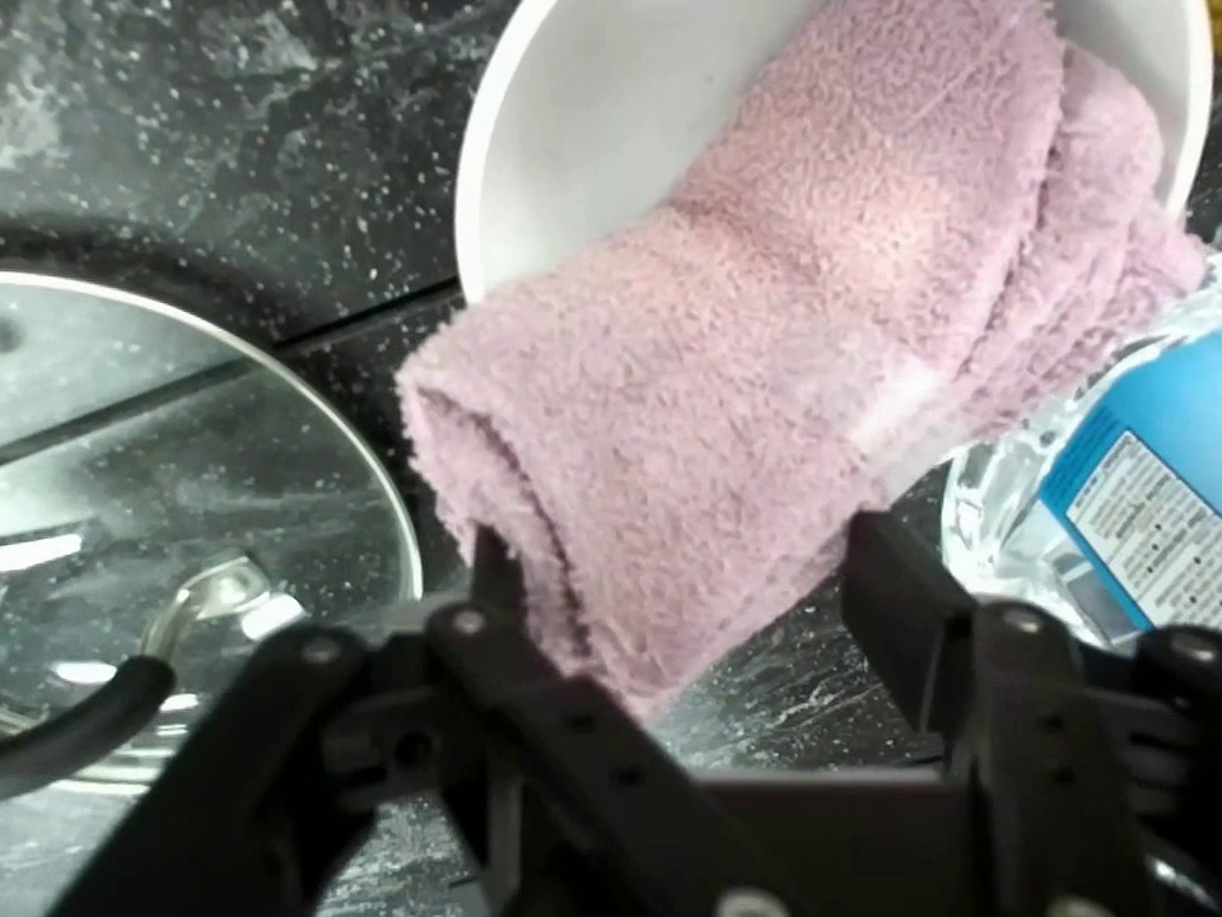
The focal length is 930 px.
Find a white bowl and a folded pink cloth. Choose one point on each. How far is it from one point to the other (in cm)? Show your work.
White bowl: pixel (581, 142), depth ≈ 17.2 cm
Folded pink cloth: pixel (708, 369), depth ≈ 16.1 cm
Offset in the image plane ≈ 4.8 cm
Depth offset = 17.2 − 16.1 = 1.1 cm
Total distance = √(offset in the image plane² + depth offset²) = √(4.8² + 1.1²) = 4.9 cm
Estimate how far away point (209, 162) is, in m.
0.191
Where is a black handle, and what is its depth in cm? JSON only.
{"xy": [29, 754], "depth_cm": 18.5}
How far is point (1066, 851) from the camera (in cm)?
7.5
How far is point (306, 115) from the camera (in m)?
0.186
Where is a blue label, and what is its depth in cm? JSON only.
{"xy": [1152, 483], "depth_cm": 18.5}
